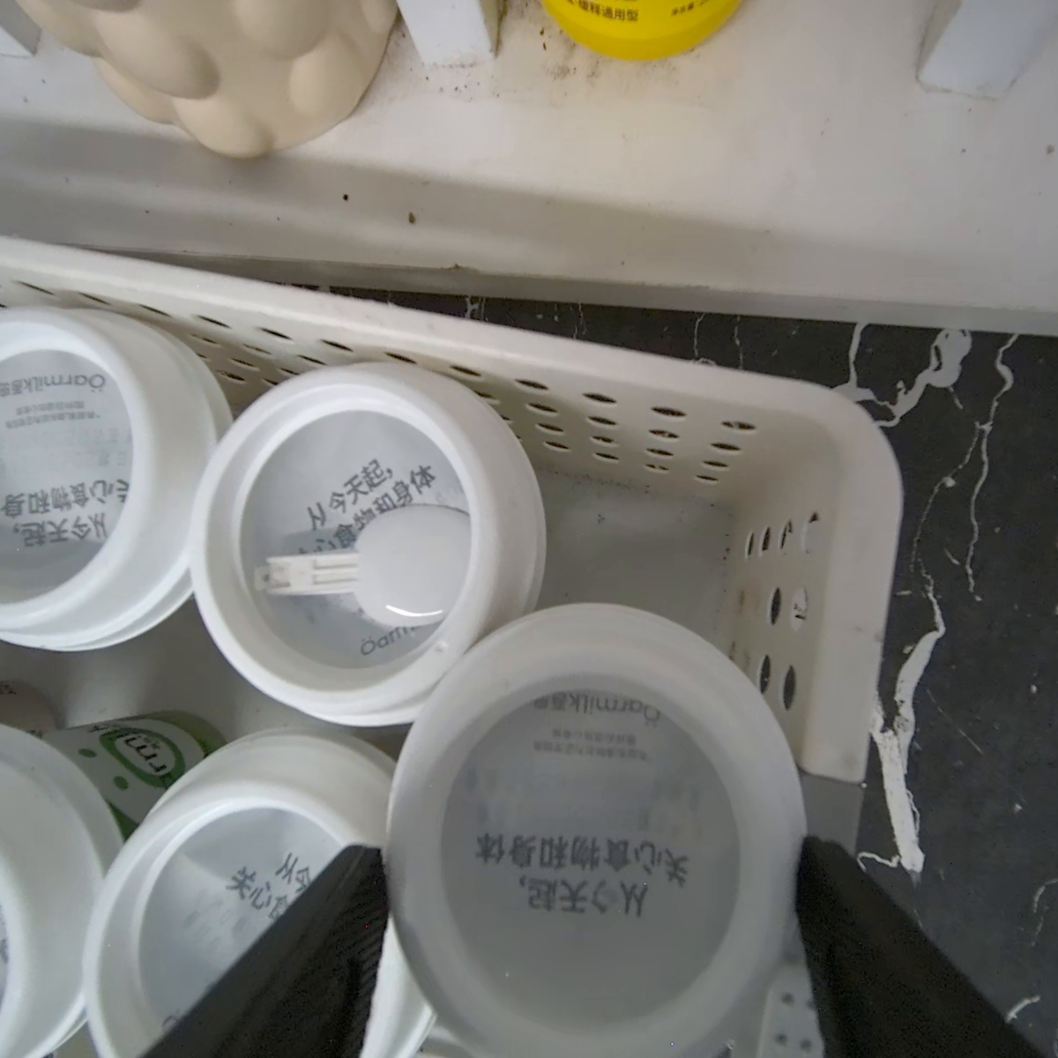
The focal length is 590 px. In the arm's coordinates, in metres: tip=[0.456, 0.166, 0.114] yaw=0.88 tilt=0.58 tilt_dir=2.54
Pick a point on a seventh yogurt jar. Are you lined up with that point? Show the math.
Seventh yogurt jar: pixel (593, 844)
Spot straight below the gripper: (596, 875)
Gap right in the image ≈ 0.000 m
Gap up in the image ≈ 0.009 m
Image right, in the arm's axes = (cos(yaw), sin(yaw)) = (cos(0.88), sin(0.88)) = (0.637, 0.771)
Image up, in the arm's axes = (-sin(yaw), cos(yaw)) = (-0.771, 0.637)
Move = gap right × image right + gap up × image up = 0.000 × (0.637, 0.771) + 0.009 × (-0.771, 0.637) = (-0.007, 0.006) m
New position = tip + move = (0.456, 0.166) + (-0.007, 0.006) = (0.449, 0.172) m
Distance to move = √((-0.007)² + 0.006²) = 0.009 m
Lined up (within 0.02 m)? 0.009 < 0.02, so yes
